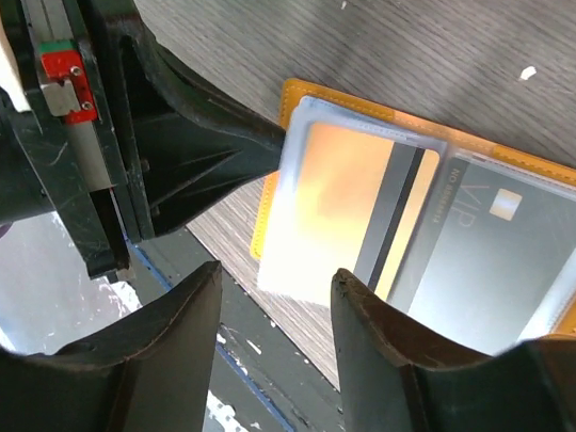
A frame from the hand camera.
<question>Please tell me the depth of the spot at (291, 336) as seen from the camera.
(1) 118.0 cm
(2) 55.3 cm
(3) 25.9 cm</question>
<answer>3</answer>
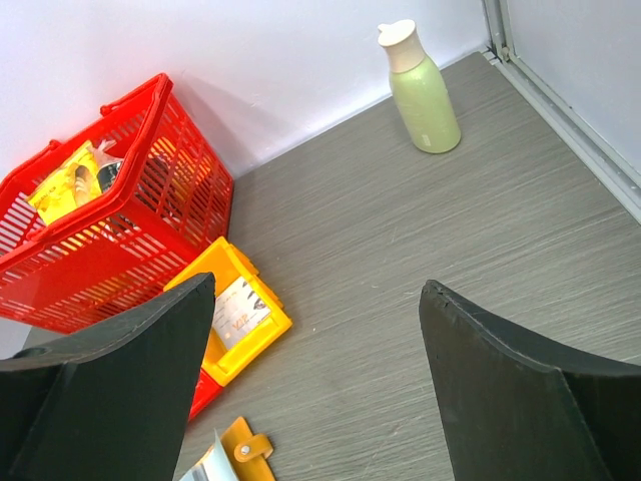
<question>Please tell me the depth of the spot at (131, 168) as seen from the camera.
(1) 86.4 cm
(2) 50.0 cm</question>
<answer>2</answer>
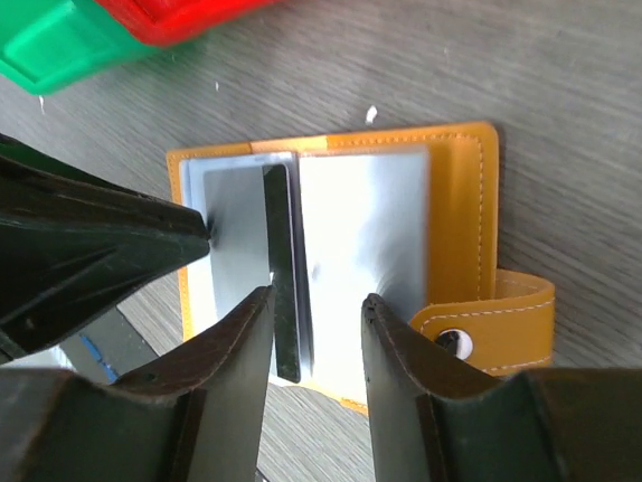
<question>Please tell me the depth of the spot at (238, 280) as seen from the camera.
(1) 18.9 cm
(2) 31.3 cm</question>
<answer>1</answer>
